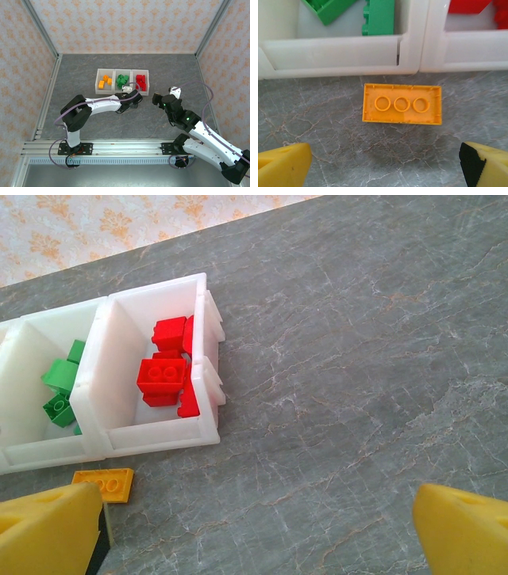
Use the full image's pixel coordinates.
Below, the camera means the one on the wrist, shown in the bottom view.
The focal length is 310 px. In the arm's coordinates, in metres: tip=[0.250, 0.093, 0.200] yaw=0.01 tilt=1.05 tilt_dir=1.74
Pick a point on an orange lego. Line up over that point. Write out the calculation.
Orange lego: at (105, 482)
Where the gripper would land: (318, 549)
Gap right in the image ≈ -0.204 m
Gap up in the image ≈ 0.063 m
Image right, in the arm's axes = (cos(yaw), sin(yaw)) = (cos(0.01), sin(0.01)) = (1.000, 0.010)
Image up, in the arm's axes = (-sin(yaw), cos(yaw)) = (-0.010, 1.000)
Move = gap right × image right + gap up × image up = -0.204 × (1.000, 0.010) + 0.063 × (-0.010, 1.000) = (-0.205, 0.061) m
New position = tip + move = (0.250, 0.093) + (-0.205, 0.061) = (0.045, 0.154) m
Length of the move = √((-0.205)² + 0.061²) = 0.214 m
Lined up before moving (within 0.02 m)? 0.214 ≥ 0.02, so no
